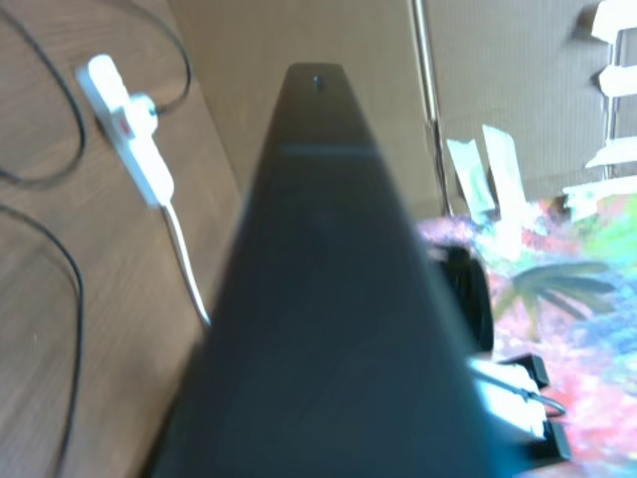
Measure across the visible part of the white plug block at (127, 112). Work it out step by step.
Real span ≈ 20.9 cm
Opposite edges: (96, 57), (172, 193)
Span in pixels = √((172 - 96)² + (193 - 57)²) = 156 px
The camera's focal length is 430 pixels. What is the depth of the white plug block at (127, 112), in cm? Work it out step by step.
Depth = focal length · real span / span in pixels = 430 · 20.9 / 156 = 57.6 cm
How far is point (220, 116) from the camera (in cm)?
91.8
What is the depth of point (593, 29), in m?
0.726
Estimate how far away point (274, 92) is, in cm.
87.2
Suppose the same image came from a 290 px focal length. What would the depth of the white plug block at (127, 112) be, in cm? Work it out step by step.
Depth = focal length · real span / span in pixels = 290 · 20.9 / 156 = 38.9 cm
